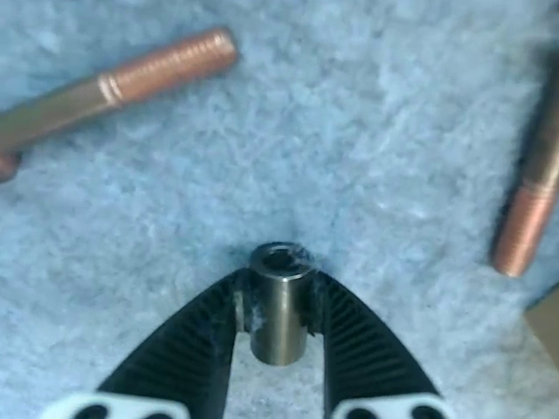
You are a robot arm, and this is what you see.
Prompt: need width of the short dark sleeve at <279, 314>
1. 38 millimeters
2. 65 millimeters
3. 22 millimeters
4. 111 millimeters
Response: 3

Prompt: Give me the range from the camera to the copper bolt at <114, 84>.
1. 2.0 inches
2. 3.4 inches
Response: 2

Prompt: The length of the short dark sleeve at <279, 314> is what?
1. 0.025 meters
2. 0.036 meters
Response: 2

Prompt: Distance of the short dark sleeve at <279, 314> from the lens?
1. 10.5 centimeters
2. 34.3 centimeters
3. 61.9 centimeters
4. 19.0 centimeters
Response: 1

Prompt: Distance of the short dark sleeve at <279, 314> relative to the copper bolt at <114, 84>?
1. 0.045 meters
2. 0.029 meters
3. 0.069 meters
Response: 3

